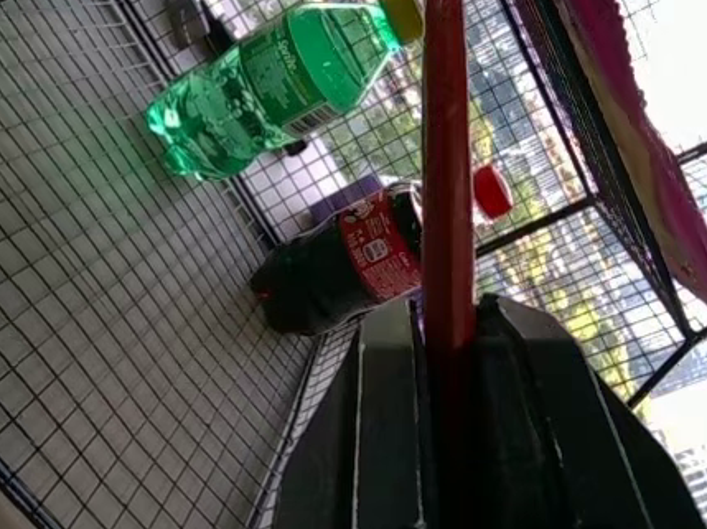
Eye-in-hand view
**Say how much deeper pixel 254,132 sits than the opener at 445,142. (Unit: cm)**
27.1 centimeters

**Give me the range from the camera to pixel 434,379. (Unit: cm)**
7.8 centimeters

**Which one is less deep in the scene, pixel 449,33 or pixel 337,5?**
pixel 449,33

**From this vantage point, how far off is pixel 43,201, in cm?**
27.6 centimeters

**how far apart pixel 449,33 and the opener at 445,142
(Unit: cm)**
1.7 centimeters

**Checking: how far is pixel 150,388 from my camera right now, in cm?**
28.4 centimeters

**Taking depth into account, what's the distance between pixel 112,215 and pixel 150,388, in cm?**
8.7 centimeters

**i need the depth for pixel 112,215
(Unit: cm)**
31.5 centimeters

